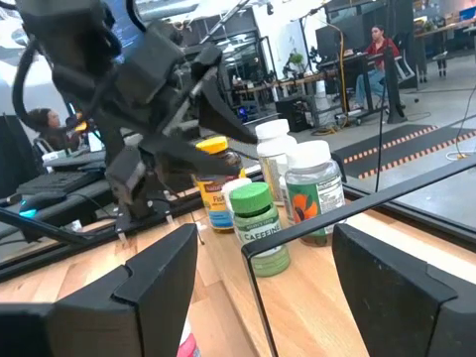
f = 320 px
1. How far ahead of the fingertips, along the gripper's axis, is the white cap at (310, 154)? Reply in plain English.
Measured along the approach axis, the fingertips are short of the white cap at (310, 154) by 0.256 m.
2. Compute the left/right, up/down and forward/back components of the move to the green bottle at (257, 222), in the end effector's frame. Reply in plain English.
The hand-frame displacement from the fingertips to the green bottle at (257, 222) is 0.009 m to the right, 0.118 m down and 0.227 m forward.
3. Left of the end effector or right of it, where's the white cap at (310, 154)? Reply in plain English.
Measured against the claw, the white cap at (310, 154) lies right.
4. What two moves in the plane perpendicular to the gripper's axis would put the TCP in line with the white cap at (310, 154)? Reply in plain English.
Aligning the claw with the white cap at (310, 154) in gripper coordinates takes 0.070 m to the right and 0.046 m down.
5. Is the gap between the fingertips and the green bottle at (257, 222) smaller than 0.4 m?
yes
